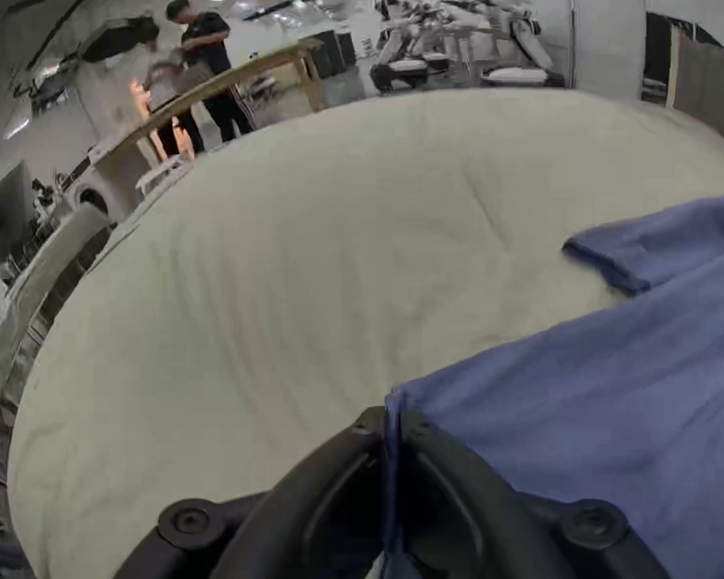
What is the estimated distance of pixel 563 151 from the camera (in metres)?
0.277

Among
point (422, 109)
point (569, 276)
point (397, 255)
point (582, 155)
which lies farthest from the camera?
point (422, 109)

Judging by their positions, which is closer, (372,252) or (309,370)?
(309,370)

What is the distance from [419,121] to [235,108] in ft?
7.136

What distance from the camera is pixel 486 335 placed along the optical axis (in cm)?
14.9

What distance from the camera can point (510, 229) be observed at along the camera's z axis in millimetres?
201

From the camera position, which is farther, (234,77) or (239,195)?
(234,77)

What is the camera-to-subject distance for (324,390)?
0.152m

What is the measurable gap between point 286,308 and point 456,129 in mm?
380

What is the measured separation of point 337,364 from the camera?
0.161 metres

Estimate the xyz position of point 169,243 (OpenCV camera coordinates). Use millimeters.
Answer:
(-293, -69, 358)

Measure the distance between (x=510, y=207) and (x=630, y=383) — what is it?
17.8cm

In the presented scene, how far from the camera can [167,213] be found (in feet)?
1.527

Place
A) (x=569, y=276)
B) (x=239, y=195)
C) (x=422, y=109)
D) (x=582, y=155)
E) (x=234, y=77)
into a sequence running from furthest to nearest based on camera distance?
(x=234, y=77)
(x=422, y=109)
(x=239, y=195)
(x=582, y=155)
(x=569, y=276)

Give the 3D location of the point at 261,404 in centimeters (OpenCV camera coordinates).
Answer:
(-6.2, 6.9, 15.5)

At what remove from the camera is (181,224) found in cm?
38.8

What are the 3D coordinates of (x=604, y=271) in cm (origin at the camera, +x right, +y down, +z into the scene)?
(17.3, -1.3, 14.9)

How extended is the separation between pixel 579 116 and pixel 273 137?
27.59 inches

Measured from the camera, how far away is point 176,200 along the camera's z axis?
1.652 feet

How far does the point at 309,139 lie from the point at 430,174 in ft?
1.089

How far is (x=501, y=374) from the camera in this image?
0.118 m

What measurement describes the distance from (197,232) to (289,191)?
0.144 m

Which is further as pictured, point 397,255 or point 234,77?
point 234,77
